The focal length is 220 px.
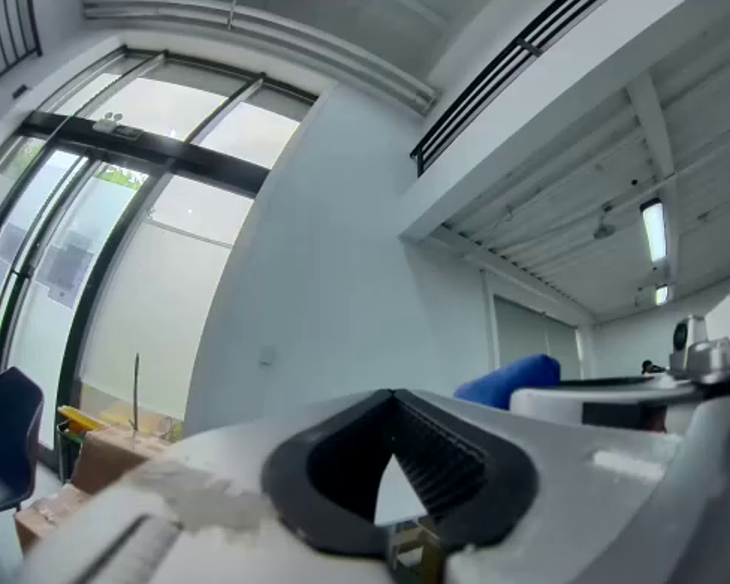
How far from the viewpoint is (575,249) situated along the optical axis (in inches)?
72.38

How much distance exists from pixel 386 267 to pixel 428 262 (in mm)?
435

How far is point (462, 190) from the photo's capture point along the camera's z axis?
130.5 cm

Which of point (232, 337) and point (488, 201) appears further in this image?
point (488, 201)

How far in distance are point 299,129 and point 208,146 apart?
90.0 cm

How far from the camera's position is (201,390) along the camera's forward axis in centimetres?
97.8

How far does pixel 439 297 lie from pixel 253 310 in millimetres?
1376

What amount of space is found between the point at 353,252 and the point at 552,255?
2235mm

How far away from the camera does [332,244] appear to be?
154.5cm

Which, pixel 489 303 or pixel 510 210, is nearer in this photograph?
pixel 510 210

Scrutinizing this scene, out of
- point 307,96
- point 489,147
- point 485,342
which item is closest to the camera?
point 489,147

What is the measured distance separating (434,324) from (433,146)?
1773 mm

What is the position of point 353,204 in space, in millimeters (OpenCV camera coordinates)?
(-96, -697, 1725)

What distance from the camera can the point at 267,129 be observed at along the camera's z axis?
2050 mm

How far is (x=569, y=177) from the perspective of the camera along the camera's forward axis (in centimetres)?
116.5

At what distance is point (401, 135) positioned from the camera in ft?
7.760

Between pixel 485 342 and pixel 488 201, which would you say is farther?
pixel 485 342

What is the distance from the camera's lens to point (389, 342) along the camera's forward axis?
151.1 cm

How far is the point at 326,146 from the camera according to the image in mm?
1807

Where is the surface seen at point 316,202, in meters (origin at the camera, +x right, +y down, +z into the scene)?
(-0.368, -0.654, 1.590)

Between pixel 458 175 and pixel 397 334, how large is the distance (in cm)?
114.0

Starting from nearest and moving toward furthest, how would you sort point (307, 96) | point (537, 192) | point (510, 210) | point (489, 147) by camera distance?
point (489, 147)
point (537, 192)
point (510, 210)
point (307, 96)

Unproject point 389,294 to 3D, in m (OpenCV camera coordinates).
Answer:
(0.178, 0.018, 1.621)
